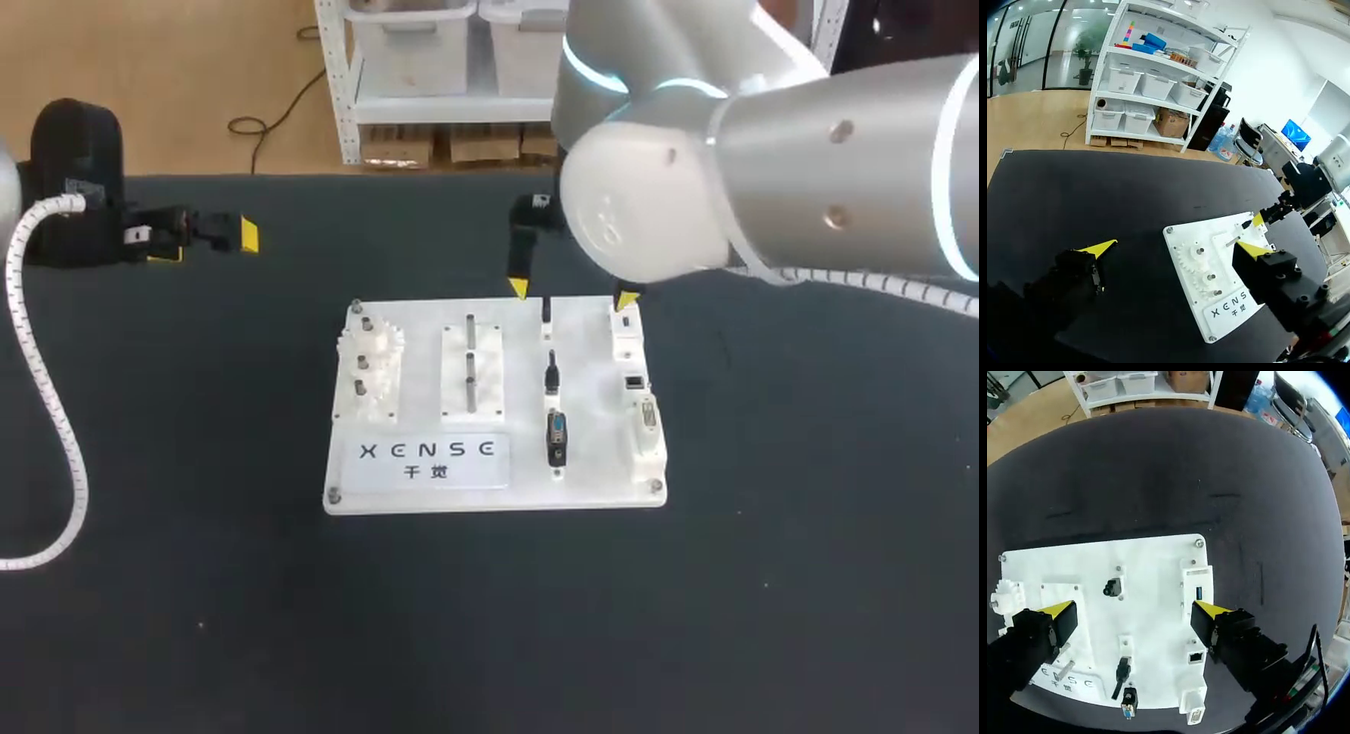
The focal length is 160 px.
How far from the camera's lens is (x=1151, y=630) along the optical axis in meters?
0.161

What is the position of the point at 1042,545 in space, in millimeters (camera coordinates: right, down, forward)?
(-162, -8, 161)

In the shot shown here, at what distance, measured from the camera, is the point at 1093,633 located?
15.5 centimetres

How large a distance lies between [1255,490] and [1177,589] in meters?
0.171

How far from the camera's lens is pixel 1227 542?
0.182m

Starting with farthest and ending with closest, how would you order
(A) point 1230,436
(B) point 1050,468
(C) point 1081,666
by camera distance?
(A) point 1230,436, (B) point 1050,468, (C) point 1081,666

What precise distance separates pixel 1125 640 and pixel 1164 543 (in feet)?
0.386

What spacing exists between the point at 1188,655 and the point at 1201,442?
0.271m

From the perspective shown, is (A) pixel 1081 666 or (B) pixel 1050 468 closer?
(A) pixel 1081 666

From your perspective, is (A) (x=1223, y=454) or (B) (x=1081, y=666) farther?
(A) (x=1223, y=454)

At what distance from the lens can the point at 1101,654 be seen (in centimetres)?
15.4

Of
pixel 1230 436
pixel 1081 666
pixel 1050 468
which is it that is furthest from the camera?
pixel 1230 436

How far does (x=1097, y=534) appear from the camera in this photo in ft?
0.555

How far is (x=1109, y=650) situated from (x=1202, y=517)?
7.61 inches

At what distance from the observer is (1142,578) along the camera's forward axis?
163 millimetres

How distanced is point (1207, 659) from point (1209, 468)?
24.7cm

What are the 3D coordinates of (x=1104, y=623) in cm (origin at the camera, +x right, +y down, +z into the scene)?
(-6.9, 8.1, 15.7)

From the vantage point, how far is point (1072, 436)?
171 millimetres

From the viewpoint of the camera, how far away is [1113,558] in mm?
162

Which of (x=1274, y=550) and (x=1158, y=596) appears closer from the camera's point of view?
(x=1158, y=596)

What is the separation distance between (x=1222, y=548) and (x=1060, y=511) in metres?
0.206

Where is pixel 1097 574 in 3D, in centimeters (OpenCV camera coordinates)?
(-7.6, 2.5, 15.9)

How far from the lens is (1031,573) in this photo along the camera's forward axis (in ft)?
0.492
